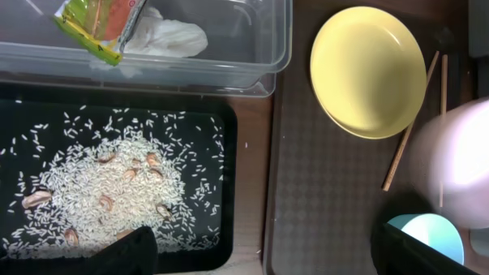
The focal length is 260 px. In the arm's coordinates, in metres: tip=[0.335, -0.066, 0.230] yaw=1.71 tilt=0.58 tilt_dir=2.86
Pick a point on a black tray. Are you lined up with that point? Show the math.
Black tray: pixel (47, 100)
Going straight down, the gripper lands at: (209, 184)
Offset right in the image ≈ -0.177 m
Offset up in the image ≈ 0.092 m
Image right, in the arm's axes = (cos(yaw), sin(yaw)) = (cos(1.71), sin(1.71)) = (-0.139, 0.990)
Image up, in the arm's axes = (-sin(yaw), cos(yaw)) = (-0.990, -0.139)
Move = offset right × image right + offset up × image up = -0.177 × (-0.139, 0.990) + 0.092 × (-0.990, -0.139) = (-0.066, -0.188) m
Target = tip + move = (0.335, -0.066) + (-0.066, -0.188) = (0.269, -0.254) m
Length of the move = √((-0.066)² + (-0.188)²) = 0.199 m
Lined up (within 0.02 m)? 0.199 ≥ 0.02, so no
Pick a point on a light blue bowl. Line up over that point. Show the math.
Light blue bowl: pixel (427, 226)
Going straight down, the gripper lands at: (209, 184)
Offset right in the image ≈ 0.312 m
Offset up in the image ≈ -0.061 m
Image right, in the arm's axes = (cos(yaw), sin(yaw)) = (cos(1.71), sin(1.71)) = (-0.139, 0.990)
Image up, in the arm's axes = (-sin(yaw), cos(yaw)) = (-0.990, -0.139)
Move = offset right × image right + offset up × image up = 0.312 × (-0.139, 0.990) + (-0.061) × (-0.990, -0.139) = (0.017, 0.317) m
Target = tip + move = (0.335, -0.066) + (0.017, 0.317) = (0.352, 0.251) m
Length of the move = √(0.017² + 0.317²) = 0.317 m
Lined up before the move (within 0.02 m)? 0.317 ≥ 0.02, so no
